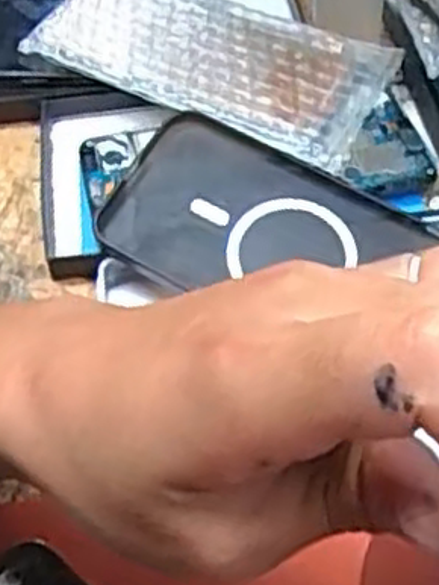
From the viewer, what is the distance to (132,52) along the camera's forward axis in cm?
46.9

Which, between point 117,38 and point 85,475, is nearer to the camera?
point 85,475

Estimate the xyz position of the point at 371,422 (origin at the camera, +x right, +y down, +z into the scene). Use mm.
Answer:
(27, 23, 184)

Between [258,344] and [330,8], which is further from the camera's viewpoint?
[330,8]

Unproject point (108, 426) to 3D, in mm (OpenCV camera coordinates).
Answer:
(-26, 30, 228)

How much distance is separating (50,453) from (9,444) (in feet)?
0.055

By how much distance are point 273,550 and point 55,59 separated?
316 millimetres

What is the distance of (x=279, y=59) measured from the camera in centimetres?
46.9

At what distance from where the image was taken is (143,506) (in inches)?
8.75

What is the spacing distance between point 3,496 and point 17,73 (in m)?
0.211

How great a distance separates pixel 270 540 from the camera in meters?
0.220

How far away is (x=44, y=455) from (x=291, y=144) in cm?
23.2

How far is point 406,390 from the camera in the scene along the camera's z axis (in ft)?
0.569

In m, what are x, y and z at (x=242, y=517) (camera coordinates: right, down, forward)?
(0.005, 0.047, 0.219)

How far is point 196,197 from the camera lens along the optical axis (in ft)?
1.399

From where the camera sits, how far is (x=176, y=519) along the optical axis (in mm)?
220

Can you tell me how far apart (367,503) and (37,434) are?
0.084m

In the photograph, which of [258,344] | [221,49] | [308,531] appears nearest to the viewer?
[258,344]

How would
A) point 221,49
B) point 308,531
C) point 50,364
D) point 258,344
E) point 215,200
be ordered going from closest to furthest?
1. point 258,344
2. point 308,531
3. point 50,364
4. point 215,200
5. point 221,49

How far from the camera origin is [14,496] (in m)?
0.370

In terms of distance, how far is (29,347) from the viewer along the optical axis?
0.264 m

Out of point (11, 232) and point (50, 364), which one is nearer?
point (50, 364)
